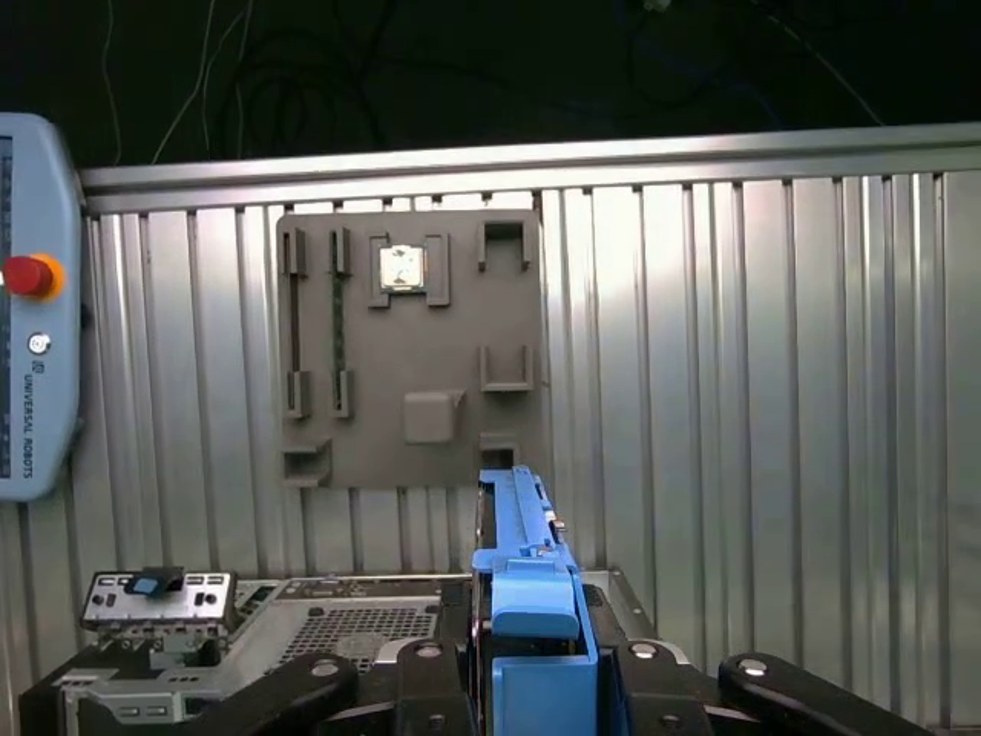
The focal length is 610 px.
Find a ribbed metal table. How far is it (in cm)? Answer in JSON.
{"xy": [736, 384], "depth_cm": 48.7}
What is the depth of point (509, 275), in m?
0.479
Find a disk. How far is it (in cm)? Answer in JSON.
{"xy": [521, 538], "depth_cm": 17.3}
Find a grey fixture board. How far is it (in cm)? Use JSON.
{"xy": [410, 345], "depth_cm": 48.2}
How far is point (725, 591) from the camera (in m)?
0.494
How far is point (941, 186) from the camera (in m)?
0.480
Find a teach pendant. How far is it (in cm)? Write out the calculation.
Position in the image: (28, 307)
Edge pixels: (40, 117), (40, 496)
Size in the image = 496 - 117 = 379 px
Real size ≈ 28.9 cm
Depth = focal length * real size / size in the image = 610 * 28.9 / 379 = 46.5 cm
